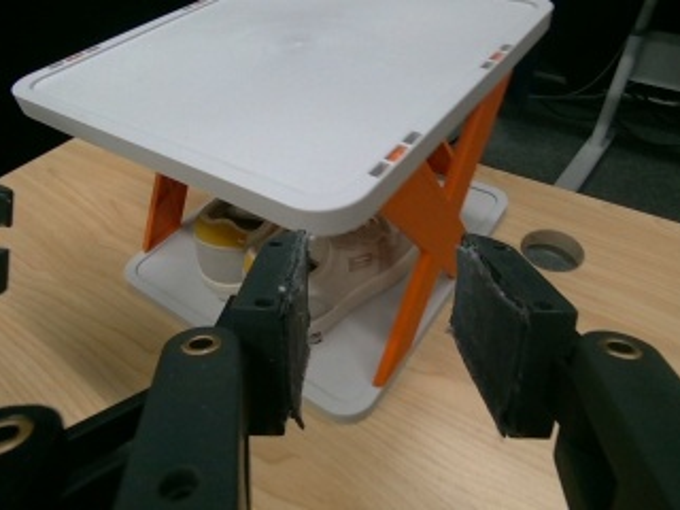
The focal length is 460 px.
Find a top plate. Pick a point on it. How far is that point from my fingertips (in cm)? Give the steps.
Where the fingertips would meet: pixel (382, 281), depth ~ 11.2 cm
Top plate: pixel (262, 96), depth ~ 24.2 cm
Forward = object depth - fingertip depth = 24.2 - 11.2 = 13.0 cm
Right of the fingertips ~ -5.2 cm
Down from the fingertips ~ -8.9 cm
Total distance = sqrt(forward**2 + right**2 + down**2) = sqrt(13.0**2 + (-5.2)**2 + (-8.9)**2) = 16.6 cm
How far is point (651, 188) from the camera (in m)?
1.364
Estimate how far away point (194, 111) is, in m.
0.236
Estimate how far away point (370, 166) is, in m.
0.186
